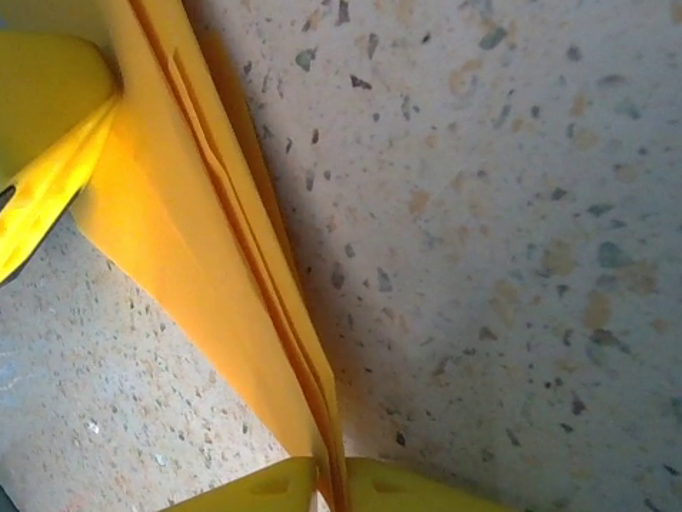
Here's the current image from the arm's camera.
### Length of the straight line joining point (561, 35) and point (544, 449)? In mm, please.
49 millimetres or so.

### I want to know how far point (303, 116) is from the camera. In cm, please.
Estimated at 9.0 centimetres.

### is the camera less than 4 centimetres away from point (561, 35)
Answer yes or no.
No

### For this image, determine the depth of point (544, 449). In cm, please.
That's 7.1 centimetres.

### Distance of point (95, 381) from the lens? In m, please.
Approximately 0.187 metres.

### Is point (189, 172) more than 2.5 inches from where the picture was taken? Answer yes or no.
Yes

